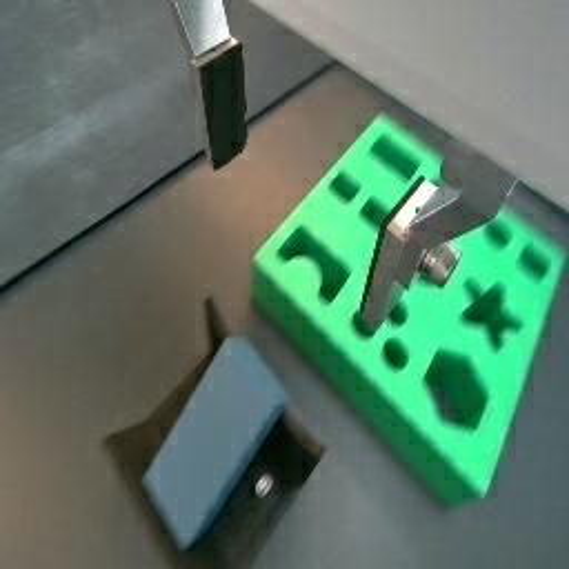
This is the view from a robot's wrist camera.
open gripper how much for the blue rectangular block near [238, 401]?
around 5.5 centimetres
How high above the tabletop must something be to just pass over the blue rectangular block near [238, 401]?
around 8.9 centimetres
